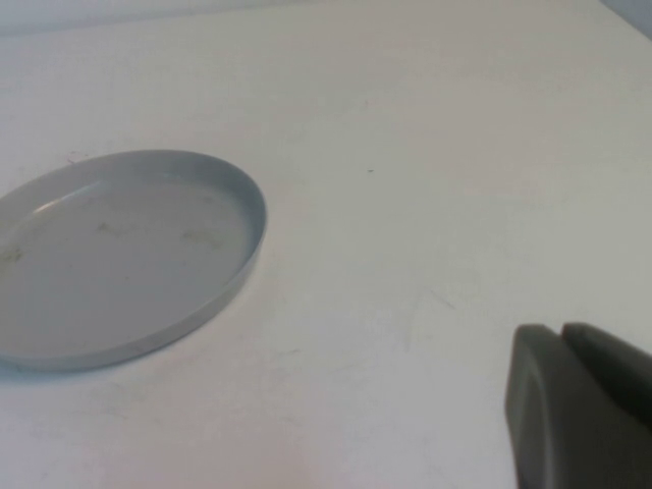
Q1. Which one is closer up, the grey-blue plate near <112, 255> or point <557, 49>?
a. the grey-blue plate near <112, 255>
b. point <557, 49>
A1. a. the grey-blue plate near <112, 255>

